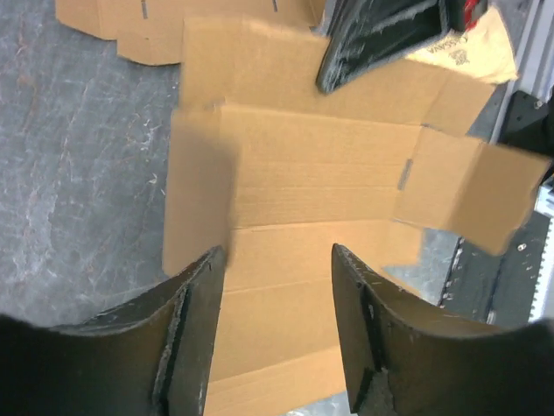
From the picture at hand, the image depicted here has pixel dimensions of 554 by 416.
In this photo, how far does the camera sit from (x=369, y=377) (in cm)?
9.5

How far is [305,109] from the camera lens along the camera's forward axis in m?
0.229

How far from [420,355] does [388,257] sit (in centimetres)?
29.7

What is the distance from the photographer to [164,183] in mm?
401

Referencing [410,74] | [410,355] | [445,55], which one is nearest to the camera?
[410,355]

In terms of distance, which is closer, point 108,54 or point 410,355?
point 410,355

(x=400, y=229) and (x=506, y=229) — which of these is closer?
(x=506, y=229)

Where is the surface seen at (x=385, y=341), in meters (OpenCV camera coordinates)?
(0.026, 0.032, 0.081)

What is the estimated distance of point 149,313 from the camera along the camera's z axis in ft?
0.255

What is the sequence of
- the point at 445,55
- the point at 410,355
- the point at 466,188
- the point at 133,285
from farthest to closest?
1. the point at 445,55
2. the point at 133,285
3. the point at 466,188
4. the point at 410,355

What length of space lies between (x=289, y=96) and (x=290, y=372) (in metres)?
0.211

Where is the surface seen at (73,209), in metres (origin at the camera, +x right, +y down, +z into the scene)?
(-0.226, 0.002, 0.379)

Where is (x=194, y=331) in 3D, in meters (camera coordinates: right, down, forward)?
(-0.026, 0.039, 0.108)

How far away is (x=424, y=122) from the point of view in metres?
0.280

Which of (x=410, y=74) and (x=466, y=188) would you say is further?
(x=466, y=188)

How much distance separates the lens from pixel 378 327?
0.087 metres

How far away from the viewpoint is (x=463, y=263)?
426mm

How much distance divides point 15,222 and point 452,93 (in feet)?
1.452

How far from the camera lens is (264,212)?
25.6 cm

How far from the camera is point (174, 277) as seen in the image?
0.350ft

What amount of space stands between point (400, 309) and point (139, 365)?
0.058 metres

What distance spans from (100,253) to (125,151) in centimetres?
12.0

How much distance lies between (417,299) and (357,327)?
0.089ft
